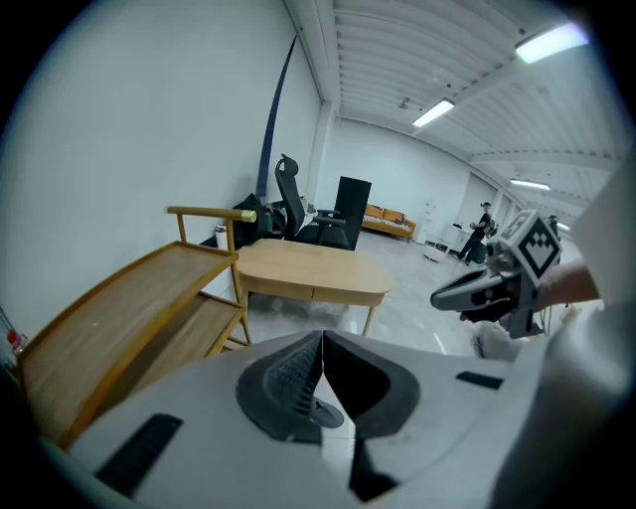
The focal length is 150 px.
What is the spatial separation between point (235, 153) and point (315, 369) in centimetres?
127.9

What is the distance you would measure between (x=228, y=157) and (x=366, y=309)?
1.613m

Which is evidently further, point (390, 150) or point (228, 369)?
point (390, 150)

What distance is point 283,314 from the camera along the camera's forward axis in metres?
1.068

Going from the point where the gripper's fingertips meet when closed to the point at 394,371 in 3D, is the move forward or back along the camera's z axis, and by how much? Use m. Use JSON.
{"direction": "back", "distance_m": 0.059}

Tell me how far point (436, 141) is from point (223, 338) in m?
5.250

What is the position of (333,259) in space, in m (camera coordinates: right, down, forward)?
(0.097, 0.035, 1.002)

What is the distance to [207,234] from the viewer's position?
0.825 meters

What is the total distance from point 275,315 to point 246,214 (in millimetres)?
883

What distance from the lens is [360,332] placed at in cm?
102.1

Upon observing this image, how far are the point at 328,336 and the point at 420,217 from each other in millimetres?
4722

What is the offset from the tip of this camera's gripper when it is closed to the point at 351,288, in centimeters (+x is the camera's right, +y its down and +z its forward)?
(15.8, 12.3, 63.9)

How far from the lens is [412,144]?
117.76 inches

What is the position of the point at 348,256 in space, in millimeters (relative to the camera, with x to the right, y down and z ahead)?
(216, 16, 1087)

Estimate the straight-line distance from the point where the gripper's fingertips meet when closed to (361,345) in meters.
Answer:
0.034

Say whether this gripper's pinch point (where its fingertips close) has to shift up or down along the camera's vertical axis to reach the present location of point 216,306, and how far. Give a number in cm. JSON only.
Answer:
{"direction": "down", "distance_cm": 14.9}

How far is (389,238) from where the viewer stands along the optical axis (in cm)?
369.0

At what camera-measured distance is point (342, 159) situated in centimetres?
338.4

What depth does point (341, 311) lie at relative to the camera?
119.5 cm

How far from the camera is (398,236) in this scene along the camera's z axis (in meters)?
3.824

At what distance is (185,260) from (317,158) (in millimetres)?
3032

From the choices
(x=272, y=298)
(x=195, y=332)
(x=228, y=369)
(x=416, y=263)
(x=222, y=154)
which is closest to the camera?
(x=228, y=369)

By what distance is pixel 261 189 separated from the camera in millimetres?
1375

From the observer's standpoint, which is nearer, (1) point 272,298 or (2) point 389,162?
(1) point 272,298

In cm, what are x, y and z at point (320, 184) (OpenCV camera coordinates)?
(3.2, -163.0, 325.0)

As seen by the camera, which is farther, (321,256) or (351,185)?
(351,185)

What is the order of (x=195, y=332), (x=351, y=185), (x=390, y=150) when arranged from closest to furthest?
(x=195, y=332) < (x=351, y=185) < (x=390, y=150)
